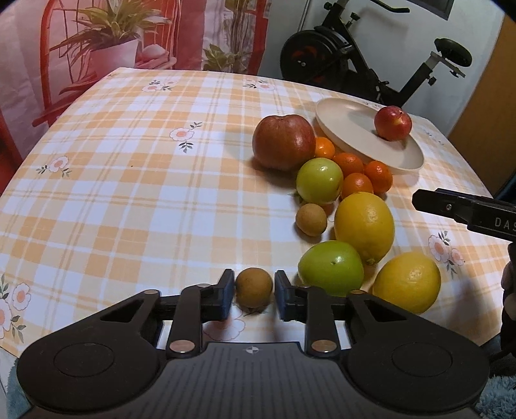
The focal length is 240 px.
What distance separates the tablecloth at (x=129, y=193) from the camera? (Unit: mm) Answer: Roughly 214 mm.
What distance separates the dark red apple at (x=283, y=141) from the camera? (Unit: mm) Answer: Roughly 221 mm.
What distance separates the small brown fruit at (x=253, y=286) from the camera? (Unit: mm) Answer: Roughly 148 mm.
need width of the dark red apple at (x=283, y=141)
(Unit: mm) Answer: 65 mm
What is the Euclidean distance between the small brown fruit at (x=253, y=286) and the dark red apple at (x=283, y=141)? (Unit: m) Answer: Just about 0.140 m.
